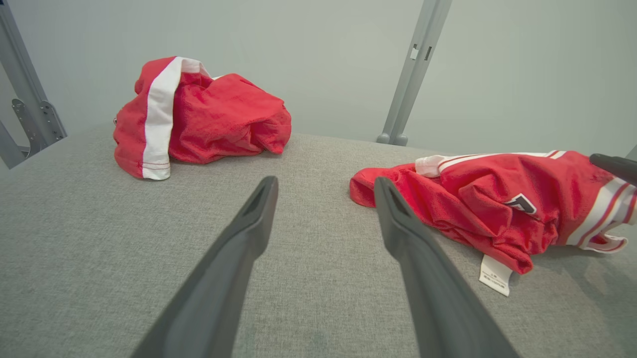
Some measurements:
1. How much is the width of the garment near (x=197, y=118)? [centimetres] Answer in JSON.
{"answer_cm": 12.4}
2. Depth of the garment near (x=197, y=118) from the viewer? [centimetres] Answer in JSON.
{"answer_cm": 26.8}
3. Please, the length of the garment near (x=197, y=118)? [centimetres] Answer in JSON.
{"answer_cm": 17.7}
